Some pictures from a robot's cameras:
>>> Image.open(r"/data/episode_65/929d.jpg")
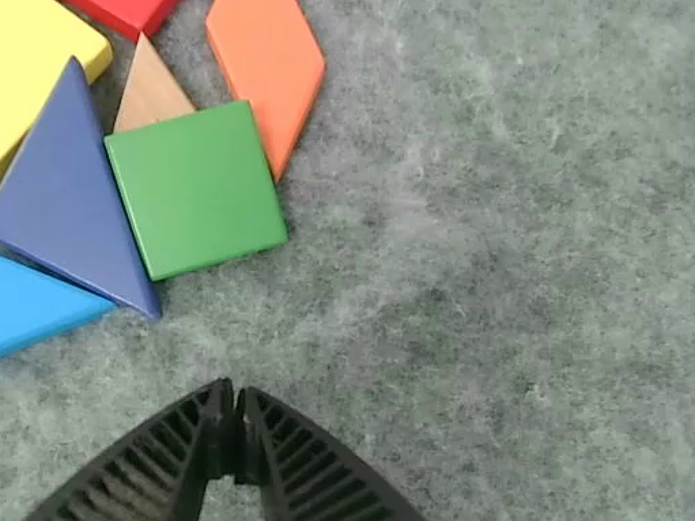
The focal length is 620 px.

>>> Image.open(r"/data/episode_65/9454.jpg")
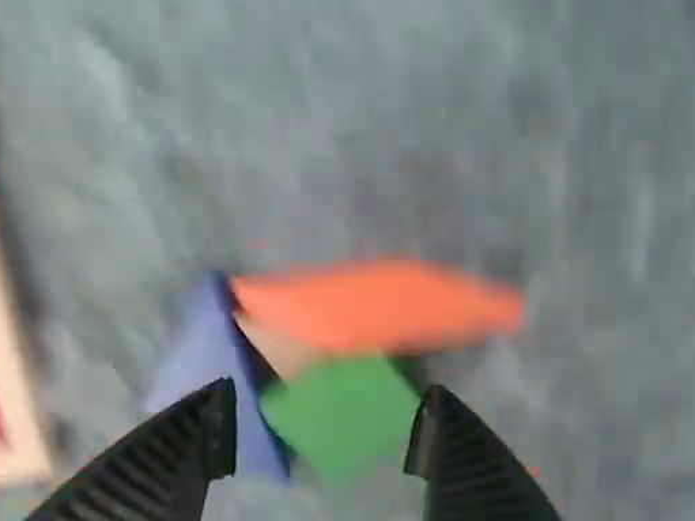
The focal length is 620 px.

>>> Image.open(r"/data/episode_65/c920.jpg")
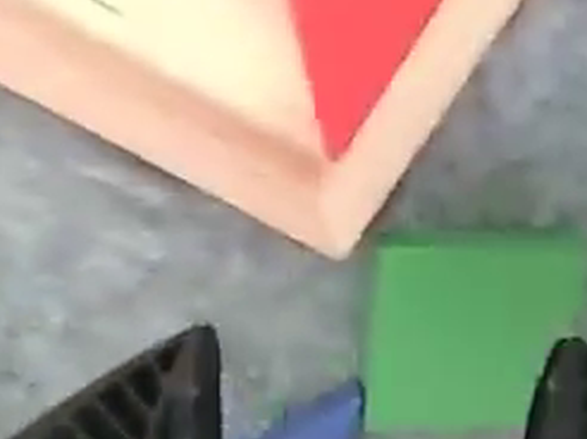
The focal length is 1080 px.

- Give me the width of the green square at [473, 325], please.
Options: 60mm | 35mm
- 35mm
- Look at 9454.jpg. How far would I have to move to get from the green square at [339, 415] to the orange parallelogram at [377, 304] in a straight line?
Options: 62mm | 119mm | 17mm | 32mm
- 32mm
